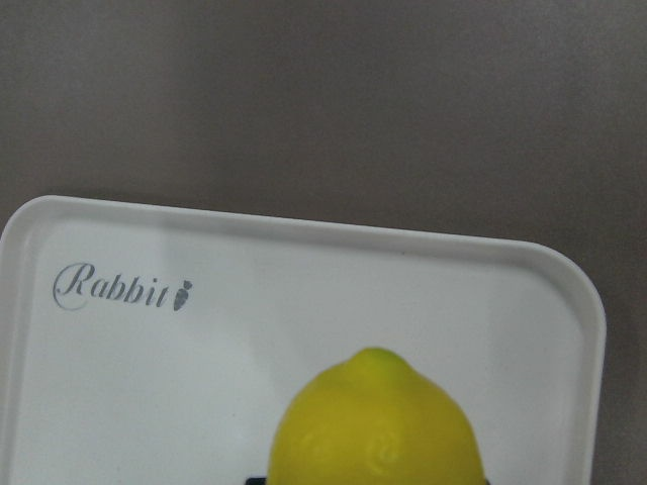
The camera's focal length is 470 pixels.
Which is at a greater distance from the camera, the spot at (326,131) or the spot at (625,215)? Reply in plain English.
Looks like the spot at (326,131).
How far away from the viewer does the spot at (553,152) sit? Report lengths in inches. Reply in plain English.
Close to 8.0 in.
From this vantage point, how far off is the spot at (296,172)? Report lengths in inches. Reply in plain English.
9.2 in.
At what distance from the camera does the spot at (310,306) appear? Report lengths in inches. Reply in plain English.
The spot at (310,306) sits about 8.9 in away.
